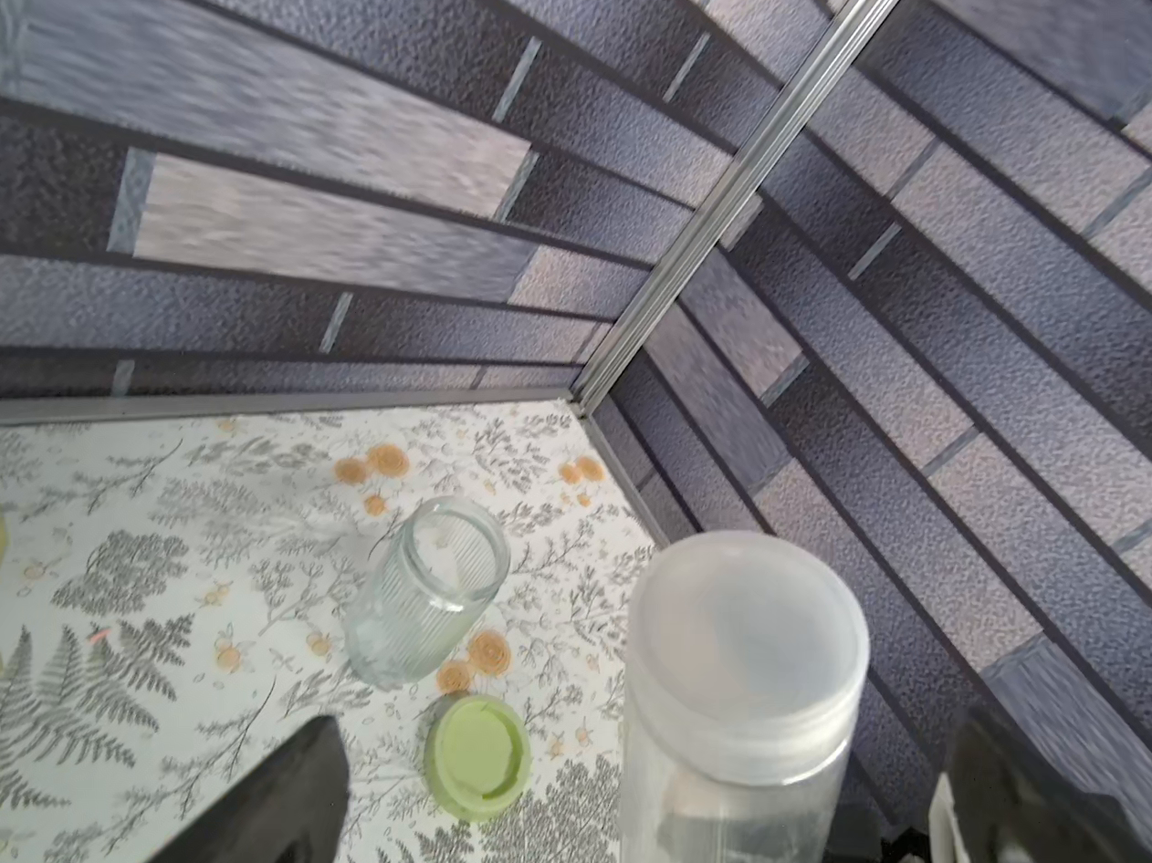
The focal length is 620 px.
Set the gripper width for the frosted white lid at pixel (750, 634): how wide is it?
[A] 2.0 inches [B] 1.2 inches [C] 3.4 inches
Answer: A
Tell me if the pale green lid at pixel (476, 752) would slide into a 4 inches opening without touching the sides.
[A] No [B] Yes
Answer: B
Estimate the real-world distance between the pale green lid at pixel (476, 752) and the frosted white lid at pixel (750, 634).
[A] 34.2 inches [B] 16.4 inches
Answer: B
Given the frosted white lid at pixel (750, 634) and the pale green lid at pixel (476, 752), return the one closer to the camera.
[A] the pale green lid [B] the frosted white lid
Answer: B
